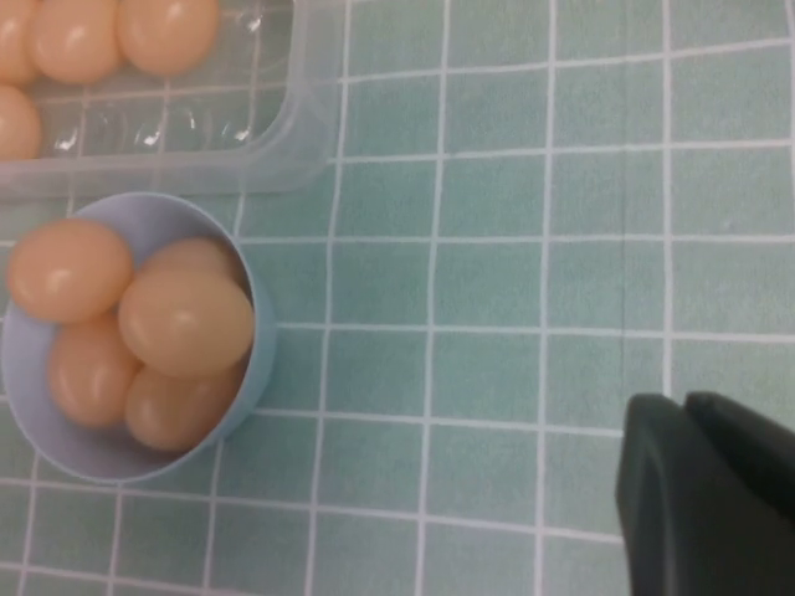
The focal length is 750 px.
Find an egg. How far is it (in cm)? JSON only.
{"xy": [70, 270], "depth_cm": 30.0}
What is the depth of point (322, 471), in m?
0.326
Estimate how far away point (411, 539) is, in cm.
31.1
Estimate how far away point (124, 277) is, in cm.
31.5
